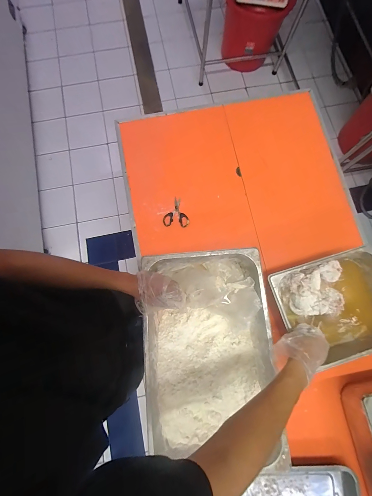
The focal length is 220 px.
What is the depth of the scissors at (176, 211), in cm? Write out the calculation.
Edge pixels: (179, 198), (180, 225)
True span parallel to the image plane ≈ 9.4 cm
Apparent span = sqrt((180 - 179)^2 + (225 - 198)^2) = 27 px
Distance = focal length * true span / apparent span = 220 * 9.4 / 27 = 76.6 cm
